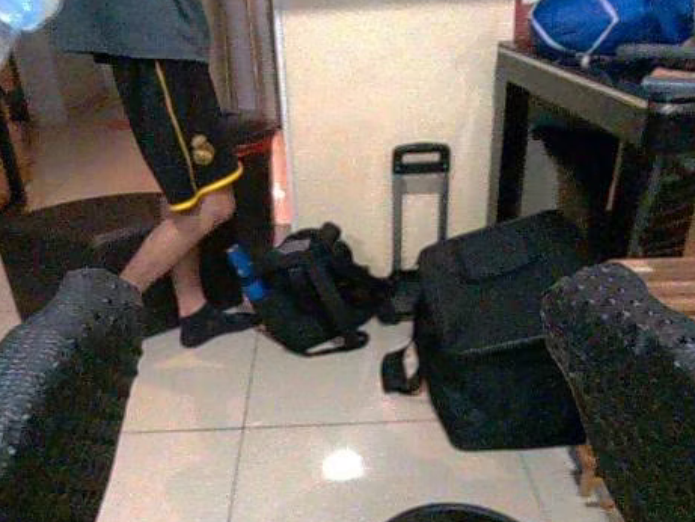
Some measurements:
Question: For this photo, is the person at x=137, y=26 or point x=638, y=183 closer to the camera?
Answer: point x=638, y=183

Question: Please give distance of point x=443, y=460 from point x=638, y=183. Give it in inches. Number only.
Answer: 22.4

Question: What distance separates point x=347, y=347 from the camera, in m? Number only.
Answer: 1.408

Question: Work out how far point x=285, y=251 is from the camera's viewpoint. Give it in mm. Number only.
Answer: 1414

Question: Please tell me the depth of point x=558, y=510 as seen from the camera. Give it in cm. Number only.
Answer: 101.8

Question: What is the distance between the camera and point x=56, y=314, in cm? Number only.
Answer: 7.6

